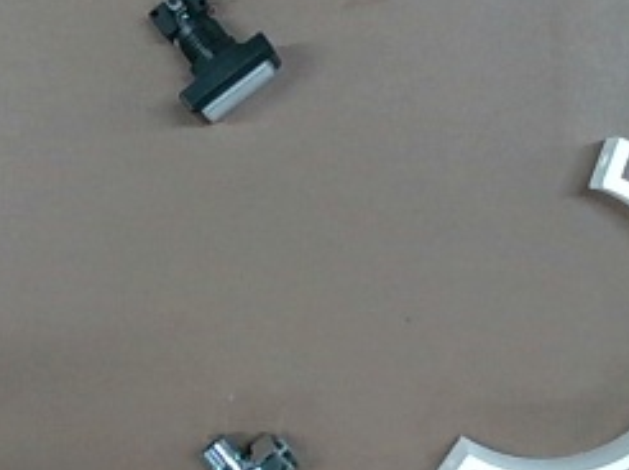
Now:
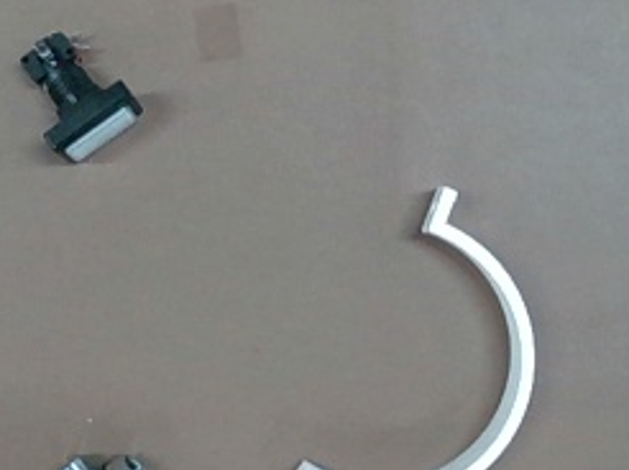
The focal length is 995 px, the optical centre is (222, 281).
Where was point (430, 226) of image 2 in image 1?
[602, 181]
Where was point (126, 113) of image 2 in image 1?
[266, 68]
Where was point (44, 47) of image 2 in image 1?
out of view
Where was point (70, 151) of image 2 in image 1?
[206, 111]
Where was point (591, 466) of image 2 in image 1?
out of view
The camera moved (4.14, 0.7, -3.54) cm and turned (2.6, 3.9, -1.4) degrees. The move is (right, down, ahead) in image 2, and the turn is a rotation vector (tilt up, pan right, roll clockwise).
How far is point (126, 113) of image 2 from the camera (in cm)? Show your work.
Match in image 1: (266, 68)
Lens distortion: small
Without the rotation = (266, 68) rotated by (-2.6, -3.9, 1.4) degrees = (203, 115)
Shift in x = 203 - 126 = 77 px
Pixels from centre = 203 - 222 = -19 px
Depth = (focal length * move right - pixels from centre * move ahead) / shift = (995 * 4.14 - (-19) * (-3.54)) / 77 = (4119.3 - 67.26) / 77 = 4052.04 / 77 = 52.6 cm
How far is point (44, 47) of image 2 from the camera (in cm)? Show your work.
Match in image 1: out of view, so can't triangulate
Depth: about 52.4 cm
